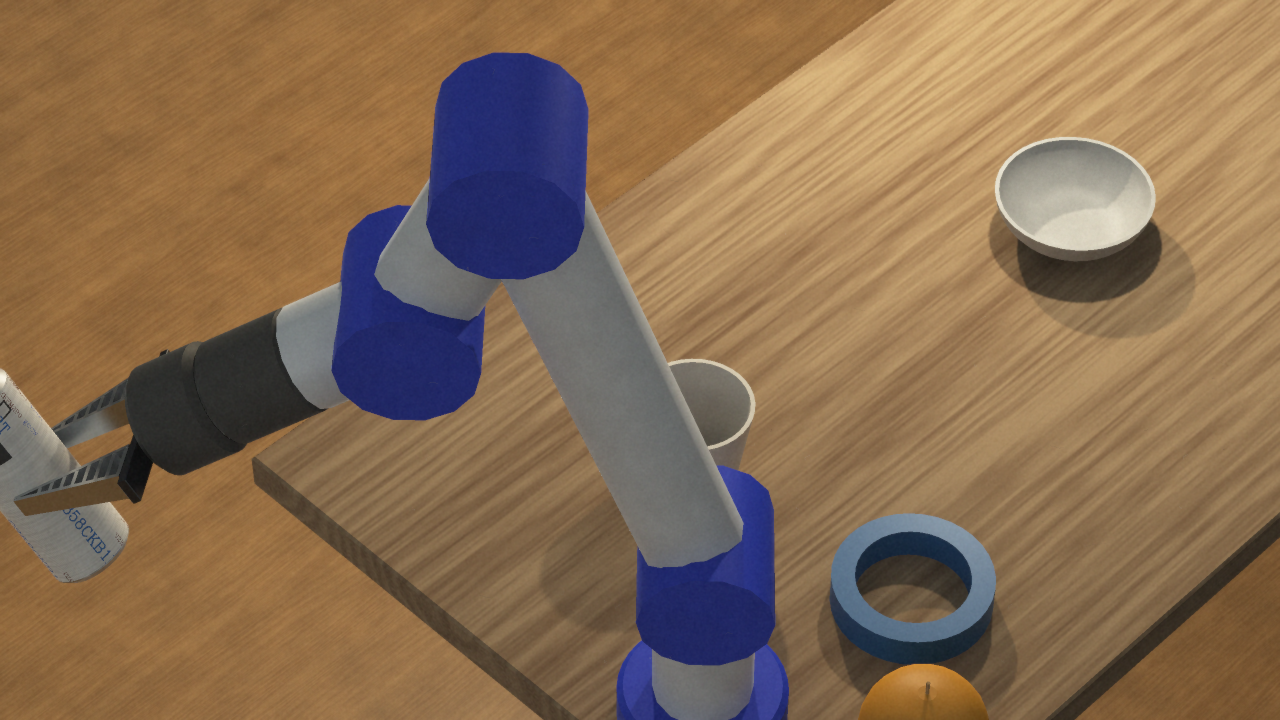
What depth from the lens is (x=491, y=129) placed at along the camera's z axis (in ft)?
6.079

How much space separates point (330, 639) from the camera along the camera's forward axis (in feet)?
10.555

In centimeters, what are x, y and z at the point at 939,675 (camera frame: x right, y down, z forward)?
(18.5, 19.5, 218.7)

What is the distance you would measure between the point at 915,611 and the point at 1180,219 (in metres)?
0.415

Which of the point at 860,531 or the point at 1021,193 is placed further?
the point at 1021,193

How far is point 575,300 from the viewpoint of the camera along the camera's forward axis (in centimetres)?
192.6

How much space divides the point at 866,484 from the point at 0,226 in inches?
56.77

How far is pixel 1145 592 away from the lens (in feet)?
7.625

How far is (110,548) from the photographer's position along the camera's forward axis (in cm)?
209.6

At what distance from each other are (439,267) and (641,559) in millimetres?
292

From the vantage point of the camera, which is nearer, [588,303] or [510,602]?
[588,303]

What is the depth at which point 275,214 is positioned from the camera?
140.96 inches

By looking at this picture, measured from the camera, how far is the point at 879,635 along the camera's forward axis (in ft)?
7.448

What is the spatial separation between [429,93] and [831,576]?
1499 millimetres

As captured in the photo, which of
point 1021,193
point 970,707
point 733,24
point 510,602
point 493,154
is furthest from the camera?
point 733,24

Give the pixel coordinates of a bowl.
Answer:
(1074,198)

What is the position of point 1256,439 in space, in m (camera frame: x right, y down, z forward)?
(0.420, 0.054, 2.413)

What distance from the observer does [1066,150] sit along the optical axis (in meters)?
2.564
